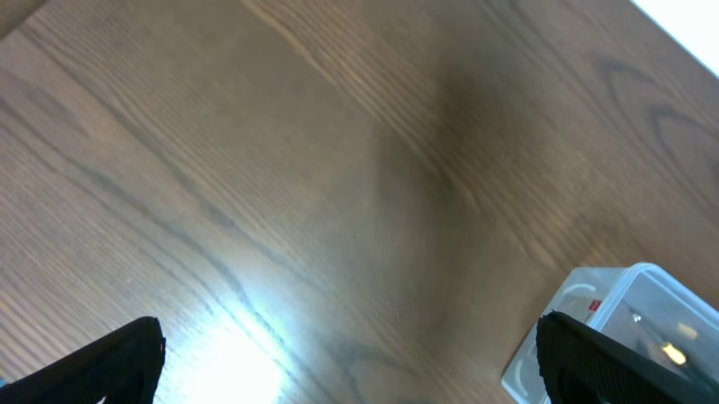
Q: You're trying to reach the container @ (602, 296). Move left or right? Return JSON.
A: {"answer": "right"}
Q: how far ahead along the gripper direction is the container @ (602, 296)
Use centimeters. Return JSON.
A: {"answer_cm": 19.1}
